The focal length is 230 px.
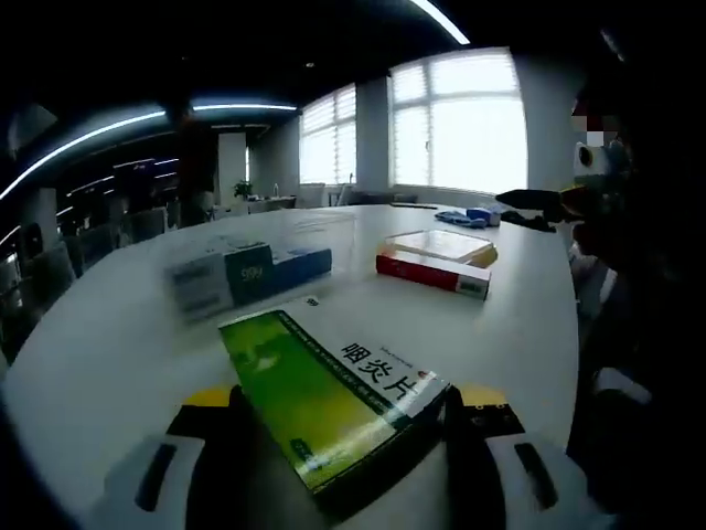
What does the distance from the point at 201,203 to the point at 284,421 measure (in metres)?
1.786

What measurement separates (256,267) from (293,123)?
213.49 inches

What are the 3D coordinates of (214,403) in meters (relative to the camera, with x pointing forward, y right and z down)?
(0.074, -0.055, 0.050)

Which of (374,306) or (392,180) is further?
(392,180)

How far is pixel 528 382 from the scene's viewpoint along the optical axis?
115mm

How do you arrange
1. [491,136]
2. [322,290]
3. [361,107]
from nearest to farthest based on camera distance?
[322,290]
[491,136]
[361,107]

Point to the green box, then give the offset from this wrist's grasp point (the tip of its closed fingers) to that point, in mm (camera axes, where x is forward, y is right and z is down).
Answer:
(331, 392), offset (-32, -6, -2)

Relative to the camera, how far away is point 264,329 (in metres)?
0.136

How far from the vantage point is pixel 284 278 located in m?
0.245

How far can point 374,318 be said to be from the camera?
7.98 inches

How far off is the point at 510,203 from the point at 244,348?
325 mm

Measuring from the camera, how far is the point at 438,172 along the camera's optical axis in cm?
240.2

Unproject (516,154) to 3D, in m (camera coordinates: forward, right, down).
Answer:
(1.604, 1.622, -1.226)

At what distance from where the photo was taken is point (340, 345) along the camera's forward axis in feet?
0.406

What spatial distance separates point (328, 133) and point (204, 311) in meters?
4.421

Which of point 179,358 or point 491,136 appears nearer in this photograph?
point 179,358

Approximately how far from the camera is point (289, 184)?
16.078ft

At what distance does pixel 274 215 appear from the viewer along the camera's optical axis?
3.181 feet
